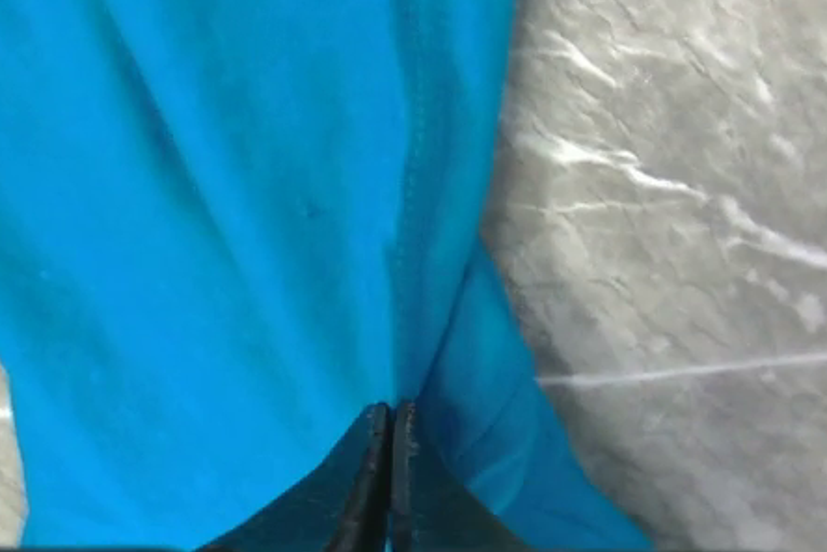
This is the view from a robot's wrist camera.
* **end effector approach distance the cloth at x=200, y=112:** 6.2 cm
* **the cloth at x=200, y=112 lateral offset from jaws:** 4.5 cm left
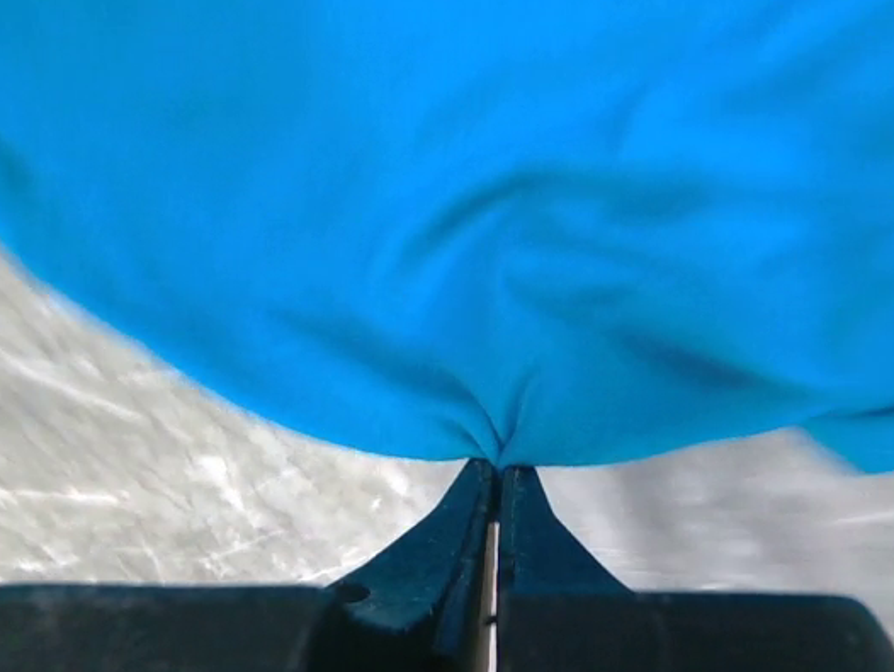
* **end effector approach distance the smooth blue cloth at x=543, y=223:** 6.8 cm
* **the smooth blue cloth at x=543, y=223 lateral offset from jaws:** 1.0 cm right
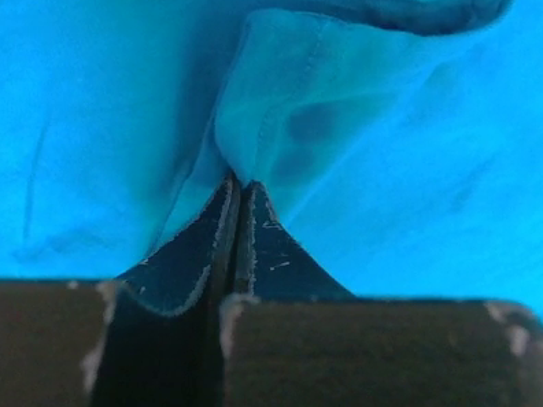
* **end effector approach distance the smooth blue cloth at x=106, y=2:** 0.9 cm
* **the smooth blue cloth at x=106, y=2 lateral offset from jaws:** 2.8 cm left
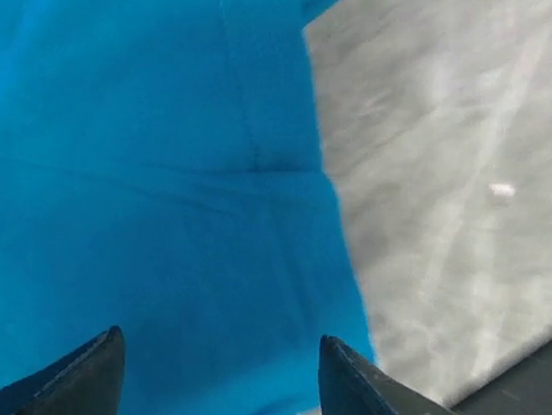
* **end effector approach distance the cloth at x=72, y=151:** 3.2 cm
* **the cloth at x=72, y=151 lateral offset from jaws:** 3.9 cm left
